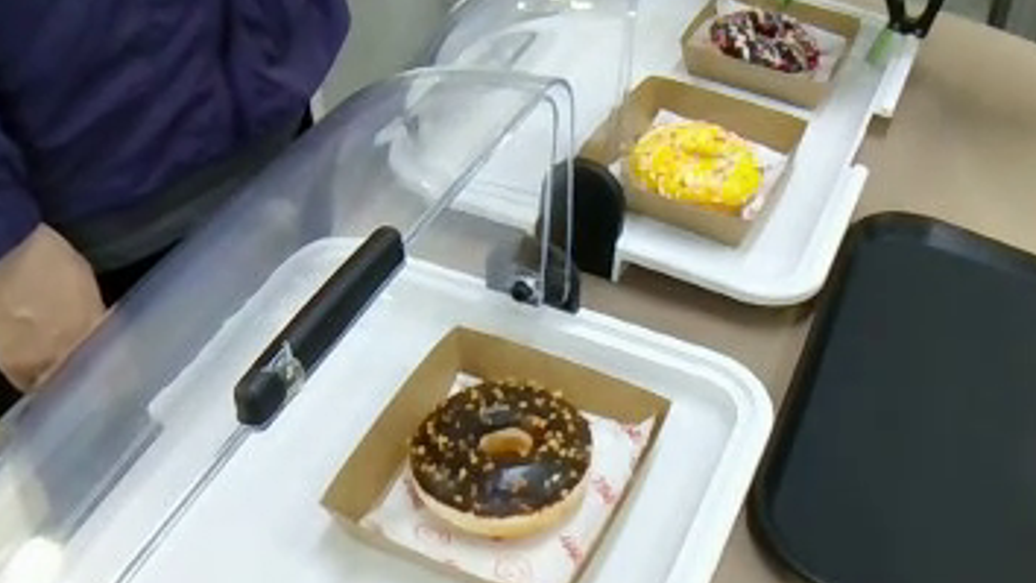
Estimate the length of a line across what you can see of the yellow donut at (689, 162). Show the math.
Physical span ≈ 8.8 cm
Edges: (634, 150), (761, 176)
Span in pixels = sqrt((761 - 634)^2 + (176 - 150)^2) = 130 px
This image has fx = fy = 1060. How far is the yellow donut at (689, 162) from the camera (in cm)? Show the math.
Depth = focal length * physical span / span in pixels = 1060 * 8.8 / 130 = 71.8 cm
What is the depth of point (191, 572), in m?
0.504
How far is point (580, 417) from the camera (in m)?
0.547
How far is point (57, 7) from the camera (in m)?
0.527
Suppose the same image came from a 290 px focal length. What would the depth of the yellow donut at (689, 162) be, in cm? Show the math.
Depth = focal length * physical span / span in pixels = 290 * 8.8 / 130 = 19.6 cm
